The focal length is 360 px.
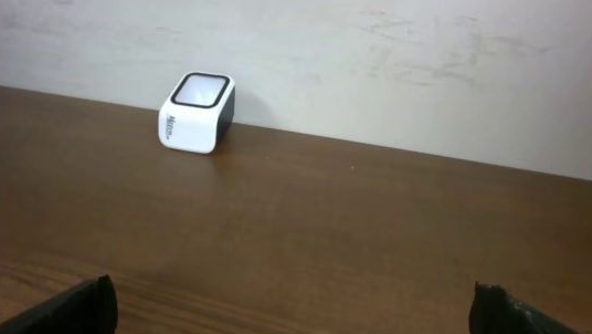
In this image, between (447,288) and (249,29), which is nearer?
(447,288)

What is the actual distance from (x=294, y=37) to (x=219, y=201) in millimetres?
300

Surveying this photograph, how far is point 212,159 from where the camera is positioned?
521mm

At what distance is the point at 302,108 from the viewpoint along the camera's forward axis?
623mm

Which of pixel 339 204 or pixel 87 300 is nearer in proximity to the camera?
pixel 87 300

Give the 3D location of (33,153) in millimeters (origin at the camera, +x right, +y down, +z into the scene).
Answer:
(-369, -19, 489)

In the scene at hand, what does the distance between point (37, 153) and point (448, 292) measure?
1.797ft

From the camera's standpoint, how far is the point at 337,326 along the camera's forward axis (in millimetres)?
291

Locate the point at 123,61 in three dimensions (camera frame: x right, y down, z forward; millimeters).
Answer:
(-315, -192, 643)

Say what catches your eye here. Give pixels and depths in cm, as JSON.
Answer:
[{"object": "scanner", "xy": [198, 114], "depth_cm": 51.3}]

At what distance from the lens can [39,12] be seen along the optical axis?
630mm

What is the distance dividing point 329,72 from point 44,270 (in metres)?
0.464

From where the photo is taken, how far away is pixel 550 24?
1.642 feet

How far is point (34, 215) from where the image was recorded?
37.4 cm

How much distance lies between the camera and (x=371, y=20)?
21.32 inches

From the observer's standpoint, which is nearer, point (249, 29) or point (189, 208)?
point (189, 208)

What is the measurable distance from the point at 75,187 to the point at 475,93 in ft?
1.898

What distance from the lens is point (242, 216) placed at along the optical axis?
16.10 inches
